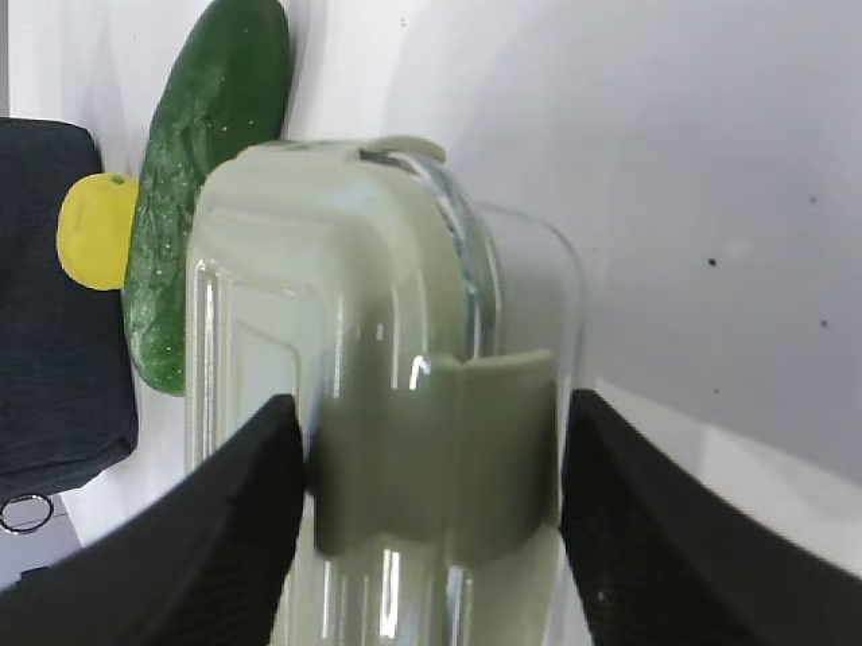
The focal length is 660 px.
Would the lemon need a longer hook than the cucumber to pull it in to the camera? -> Yes
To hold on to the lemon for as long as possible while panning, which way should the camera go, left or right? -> Left
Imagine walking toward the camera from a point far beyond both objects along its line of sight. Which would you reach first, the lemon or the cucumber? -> The lemon
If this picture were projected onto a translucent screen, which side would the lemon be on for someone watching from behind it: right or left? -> Right
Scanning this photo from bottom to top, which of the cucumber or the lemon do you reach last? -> The cucumber
